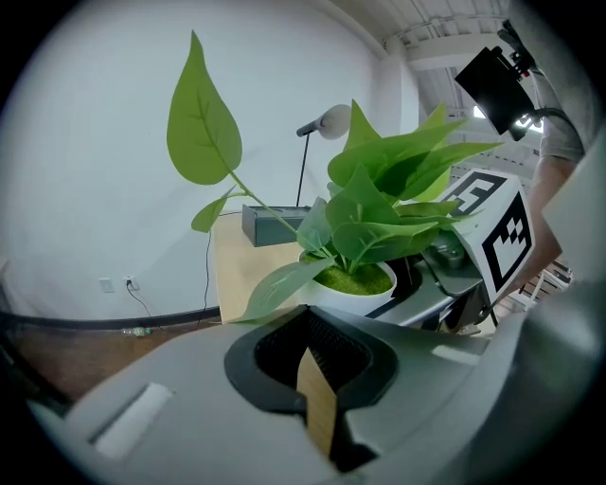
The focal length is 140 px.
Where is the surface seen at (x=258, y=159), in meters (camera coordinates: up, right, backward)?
(0.427, -0.242, -0.680)

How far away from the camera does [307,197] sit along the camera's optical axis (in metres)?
0.933

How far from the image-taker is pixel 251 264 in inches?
10.13

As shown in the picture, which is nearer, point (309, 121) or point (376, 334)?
point (376, 334)

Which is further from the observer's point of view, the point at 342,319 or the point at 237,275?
the point at 237,275

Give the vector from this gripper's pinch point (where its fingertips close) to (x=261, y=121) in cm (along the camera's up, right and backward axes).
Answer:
(67.7, -23.3, -49.8)

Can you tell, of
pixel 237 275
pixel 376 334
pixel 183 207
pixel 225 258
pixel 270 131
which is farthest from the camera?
pixel 270 131

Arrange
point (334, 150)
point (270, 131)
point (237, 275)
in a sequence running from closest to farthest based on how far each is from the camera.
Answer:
point (237, 275) → point (270, 131) → point (334, 150)

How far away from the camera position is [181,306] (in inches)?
26.14

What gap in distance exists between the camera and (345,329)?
7.2 cm

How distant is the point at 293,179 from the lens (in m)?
0.830

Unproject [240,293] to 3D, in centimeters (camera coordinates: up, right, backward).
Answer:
(-7.7, -9.4, -19.0)

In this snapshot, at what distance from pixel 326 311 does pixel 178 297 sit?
3.218ft

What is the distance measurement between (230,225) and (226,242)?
0.149m

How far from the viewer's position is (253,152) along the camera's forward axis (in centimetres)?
65.1

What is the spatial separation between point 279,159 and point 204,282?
83.5 centimetres

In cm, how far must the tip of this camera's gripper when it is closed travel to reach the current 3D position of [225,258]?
23.2

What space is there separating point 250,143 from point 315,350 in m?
0.838

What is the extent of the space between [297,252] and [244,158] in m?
0.614

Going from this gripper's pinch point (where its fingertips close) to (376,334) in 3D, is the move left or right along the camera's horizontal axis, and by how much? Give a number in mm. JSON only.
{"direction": "right", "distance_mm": 30}

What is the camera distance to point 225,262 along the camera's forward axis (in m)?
0.255

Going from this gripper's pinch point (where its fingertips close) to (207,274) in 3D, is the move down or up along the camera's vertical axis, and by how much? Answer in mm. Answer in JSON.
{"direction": "down", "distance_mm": 146}

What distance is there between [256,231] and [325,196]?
802 millimetres

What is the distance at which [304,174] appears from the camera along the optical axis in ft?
2.829

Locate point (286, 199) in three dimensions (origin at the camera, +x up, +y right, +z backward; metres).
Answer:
(0.250, -0.112, -0.852)

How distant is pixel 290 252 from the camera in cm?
32.1

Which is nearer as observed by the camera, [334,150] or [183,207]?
[183,207]
